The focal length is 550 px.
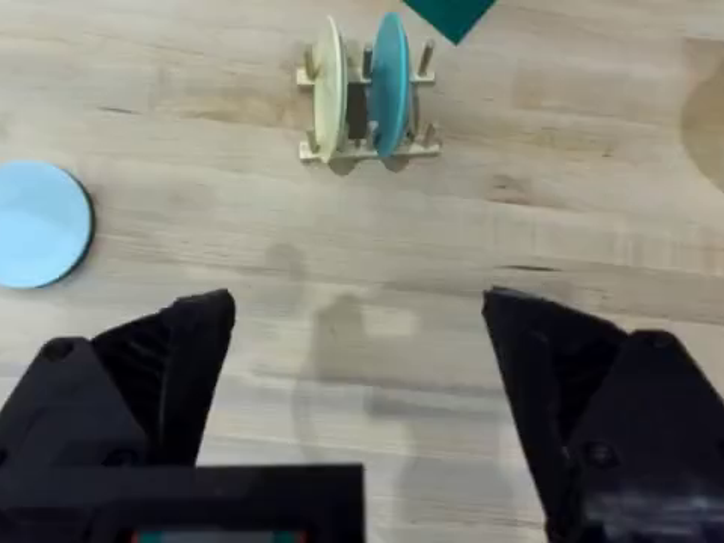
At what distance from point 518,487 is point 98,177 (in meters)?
0.470

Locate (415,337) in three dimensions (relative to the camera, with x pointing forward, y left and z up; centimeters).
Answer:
(50.1, -4.8, -5.9)

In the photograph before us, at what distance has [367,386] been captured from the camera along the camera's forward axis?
0.496 metres

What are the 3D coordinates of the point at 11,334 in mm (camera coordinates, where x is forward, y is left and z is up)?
(485, 310, -55)

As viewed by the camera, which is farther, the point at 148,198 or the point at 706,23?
the point at 706,23

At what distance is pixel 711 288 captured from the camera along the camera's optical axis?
1.693 feet

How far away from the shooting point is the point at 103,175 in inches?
19.60

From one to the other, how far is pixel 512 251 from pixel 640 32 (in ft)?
0.814

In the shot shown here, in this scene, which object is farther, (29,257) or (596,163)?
(596,163)

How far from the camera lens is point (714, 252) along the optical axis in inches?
20.41

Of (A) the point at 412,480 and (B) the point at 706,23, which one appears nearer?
(A) the point at 412,480

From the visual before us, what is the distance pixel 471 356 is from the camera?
1.647 feet

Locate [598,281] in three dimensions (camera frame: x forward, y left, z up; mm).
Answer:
(511, -217, -9)

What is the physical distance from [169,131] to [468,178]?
10.97 inches

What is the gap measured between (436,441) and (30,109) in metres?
0.476

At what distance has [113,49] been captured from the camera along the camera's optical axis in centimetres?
50.5

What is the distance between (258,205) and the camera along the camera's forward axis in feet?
1.649

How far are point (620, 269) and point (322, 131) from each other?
0.300 meters

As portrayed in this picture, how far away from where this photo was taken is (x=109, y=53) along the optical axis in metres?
0.505

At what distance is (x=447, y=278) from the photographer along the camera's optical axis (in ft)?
1.659

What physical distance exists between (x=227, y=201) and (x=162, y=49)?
0.156 metres
